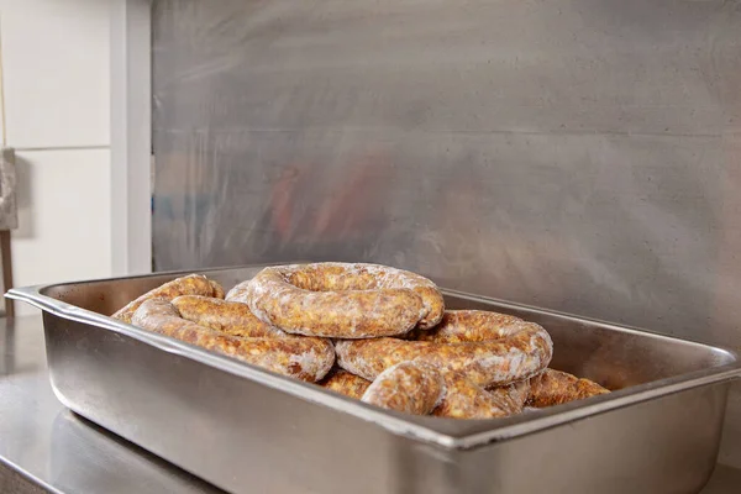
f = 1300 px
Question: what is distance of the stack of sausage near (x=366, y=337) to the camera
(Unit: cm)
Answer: 112.7

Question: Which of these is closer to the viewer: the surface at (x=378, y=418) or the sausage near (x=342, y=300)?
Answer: surface at (x=378, y=418)

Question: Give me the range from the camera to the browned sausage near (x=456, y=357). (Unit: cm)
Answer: 108.5

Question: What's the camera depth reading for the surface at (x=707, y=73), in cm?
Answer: 125.6

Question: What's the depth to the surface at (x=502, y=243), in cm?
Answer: 146.1

